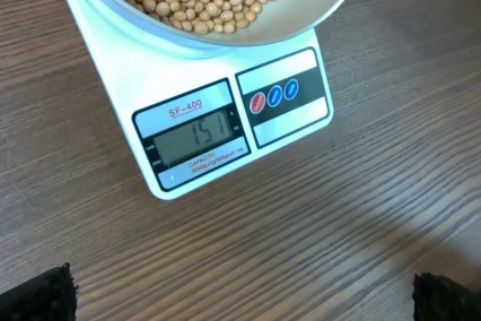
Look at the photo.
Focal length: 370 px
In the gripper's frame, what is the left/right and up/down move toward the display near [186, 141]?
Left 4.3 centimeters, then down 2.2 centimeters.
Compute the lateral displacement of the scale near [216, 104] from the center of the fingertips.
Left 2.5 centimeters.
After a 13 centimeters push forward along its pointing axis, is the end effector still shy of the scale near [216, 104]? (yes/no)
Yes.
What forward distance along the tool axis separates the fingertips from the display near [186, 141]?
Around 14.9 centimeters.
